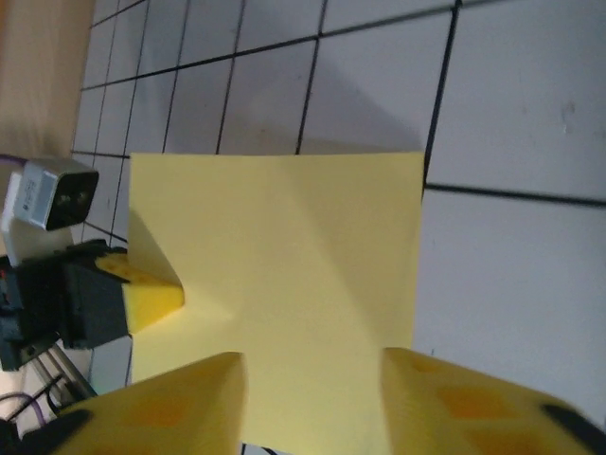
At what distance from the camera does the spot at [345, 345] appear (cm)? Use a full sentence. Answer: The spot at [345, 345] lies at roughly 23.3 cm from the camera.
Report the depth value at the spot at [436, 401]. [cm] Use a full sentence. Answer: The distance from the camera to the spot at [436, 401] comes out to 6.5 cm.
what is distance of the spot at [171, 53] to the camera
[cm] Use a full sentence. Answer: The range from the camera to the spot at [171, 53] is 41.0 cm.
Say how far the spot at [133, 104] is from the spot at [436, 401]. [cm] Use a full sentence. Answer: From the spot at [133, 104] to the spot at [436, 401] it is 50.1 cm.
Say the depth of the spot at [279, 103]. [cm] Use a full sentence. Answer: In this image, the depth of the spot at [279, 103] is roughly 29.0 cm.
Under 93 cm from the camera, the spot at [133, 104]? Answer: Yes.
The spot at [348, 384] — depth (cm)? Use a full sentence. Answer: By my estimate, the spot at [348, 384] is 22.9 cm from the camera.
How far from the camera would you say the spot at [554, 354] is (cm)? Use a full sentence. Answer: By my estimate, the spot at [554, 354] is 16.3 cm from the camera.
